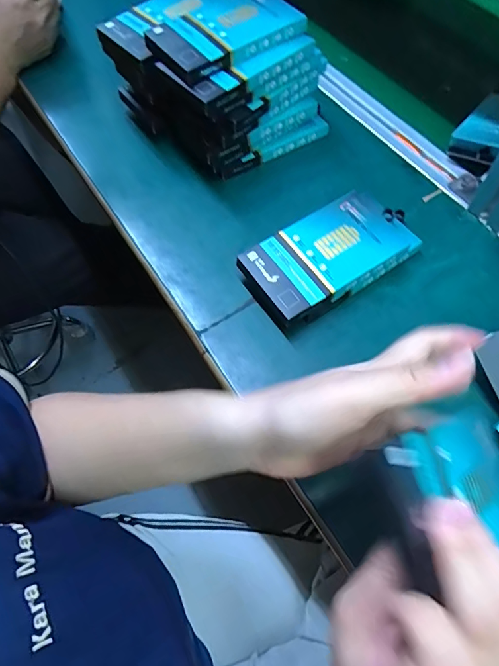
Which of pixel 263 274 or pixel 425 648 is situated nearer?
pixel 425 648

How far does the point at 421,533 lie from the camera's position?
19.2cm

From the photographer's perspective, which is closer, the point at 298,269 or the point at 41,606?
the point at 41,606

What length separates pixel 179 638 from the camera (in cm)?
26.4

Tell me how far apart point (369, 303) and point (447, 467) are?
0.630 ft

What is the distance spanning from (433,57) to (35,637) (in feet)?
3.886

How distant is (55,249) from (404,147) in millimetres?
572

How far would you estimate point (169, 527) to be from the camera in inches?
19.57

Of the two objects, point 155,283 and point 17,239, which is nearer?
point 155,283

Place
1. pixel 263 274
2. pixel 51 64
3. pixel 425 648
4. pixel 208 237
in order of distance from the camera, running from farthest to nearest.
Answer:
1. pixel 51 64
2. pixel 208 237
3. pixel 263 274
4. pixel 425 648

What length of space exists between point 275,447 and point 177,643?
0.142m

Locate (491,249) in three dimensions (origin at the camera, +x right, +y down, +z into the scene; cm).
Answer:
(23.2, -8.0, 41.3)

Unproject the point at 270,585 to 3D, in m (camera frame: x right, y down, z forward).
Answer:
(0.021, 0.257, 0.438)

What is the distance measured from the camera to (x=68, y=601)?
21.4cm

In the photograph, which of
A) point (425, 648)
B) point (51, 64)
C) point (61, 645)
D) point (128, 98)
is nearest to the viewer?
point (425, 648)

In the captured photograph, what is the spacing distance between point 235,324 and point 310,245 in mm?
96

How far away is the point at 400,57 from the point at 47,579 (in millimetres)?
1199

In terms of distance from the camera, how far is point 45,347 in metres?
1.101

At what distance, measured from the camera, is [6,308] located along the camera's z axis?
0.758 metres

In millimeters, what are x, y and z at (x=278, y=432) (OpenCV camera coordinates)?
(15, 52, 225)

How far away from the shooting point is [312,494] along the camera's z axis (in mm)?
312

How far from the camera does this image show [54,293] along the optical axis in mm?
771

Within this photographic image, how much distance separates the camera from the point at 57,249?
74.4 centimetres
